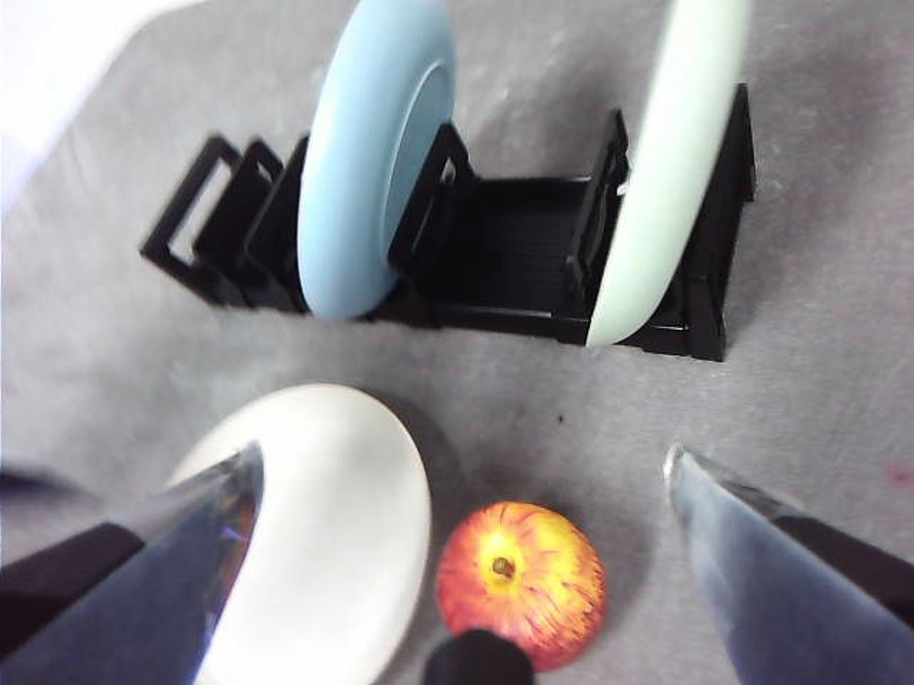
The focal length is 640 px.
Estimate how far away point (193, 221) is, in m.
0.612
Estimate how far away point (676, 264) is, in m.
0.265
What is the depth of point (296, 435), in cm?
41.4
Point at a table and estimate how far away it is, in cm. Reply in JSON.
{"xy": [814, 414], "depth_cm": 31.1}
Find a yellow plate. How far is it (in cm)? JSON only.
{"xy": [336, 515], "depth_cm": 38.4}
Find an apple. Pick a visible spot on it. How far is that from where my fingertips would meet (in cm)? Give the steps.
Where the fingertips would meet: at (467, 464), depth ≈ 13.4 cm
Apple: at (521, 582), depth ≈ 26.5 cm
Forward = object depth - fingertip depth = 26.5 - 13.4 = 13.1 cm
Right of the fingertips ≈ 2.2 cm
Down from the fingertips ≈ 7.4 cm
Straight-line distance = sqrt(forward^2 + right^2 + down^2) = sqrt(13.1^2 + 2.2^2 + 7.4^2) = 15.2 cm
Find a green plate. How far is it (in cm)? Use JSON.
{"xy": [670, 171], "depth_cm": 22.1}
